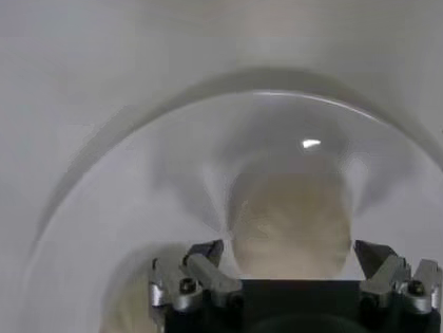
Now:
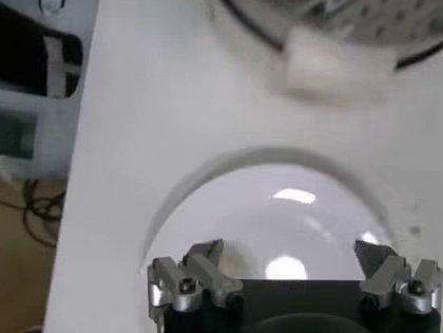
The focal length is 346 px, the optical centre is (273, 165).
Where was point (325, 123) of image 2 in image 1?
[326, 23]
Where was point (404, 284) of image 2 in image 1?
on the gripper
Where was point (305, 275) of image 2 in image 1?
hidden
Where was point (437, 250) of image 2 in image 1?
out of view
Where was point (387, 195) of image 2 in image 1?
out of view
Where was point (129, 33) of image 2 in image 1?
out of view
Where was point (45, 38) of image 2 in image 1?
out of view
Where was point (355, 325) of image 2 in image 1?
on the gripper
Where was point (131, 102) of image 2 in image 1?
out of view
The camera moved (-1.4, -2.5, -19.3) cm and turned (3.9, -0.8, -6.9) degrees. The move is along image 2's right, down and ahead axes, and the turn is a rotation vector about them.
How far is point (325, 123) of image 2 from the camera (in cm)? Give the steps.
In image 1: (326, 23)
Lens distortion: small
Without the rotation = (326, 23) rotated by (-3.9, 0.8, 6.9) degrees = (345, 57)
Disparity in y = 57 − 123 = -66 px
Pixels from centre = 57 − 165 = -108 px
Depth = (focal length × move down − pixels from centre × move ahead) / disparity = (346 × (-2.5) − (-108) × (-19.3)) / (-66) = (-865 − 2084.4) / (-66) = -2949.4 / (-66) = 44.7 cm
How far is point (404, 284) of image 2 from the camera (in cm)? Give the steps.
In image 1: it moves with the camera, so can't triangulate
Depth by eye ≈ 15.8 cm
